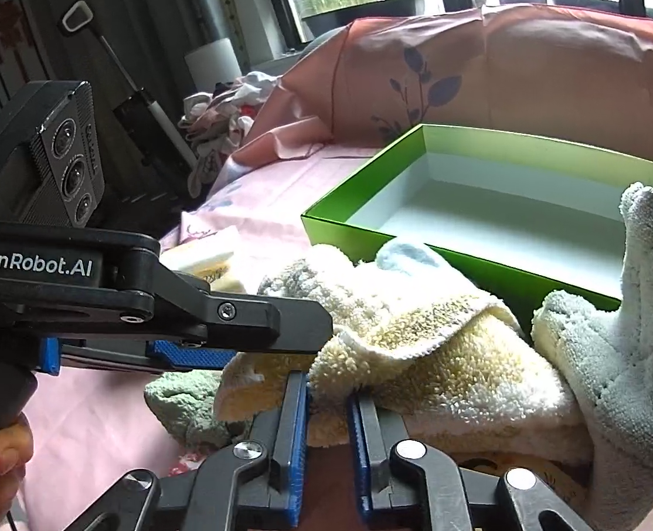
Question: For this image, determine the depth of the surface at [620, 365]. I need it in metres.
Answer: 0.089

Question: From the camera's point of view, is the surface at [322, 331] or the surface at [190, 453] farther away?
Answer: surface at [190, 453]

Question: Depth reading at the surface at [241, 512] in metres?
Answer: 0.060

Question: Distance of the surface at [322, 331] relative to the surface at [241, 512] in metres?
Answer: 0.069

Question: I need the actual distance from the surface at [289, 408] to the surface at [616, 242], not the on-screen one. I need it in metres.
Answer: 0.324

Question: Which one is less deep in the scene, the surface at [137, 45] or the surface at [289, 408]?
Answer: surface at [289, 408]

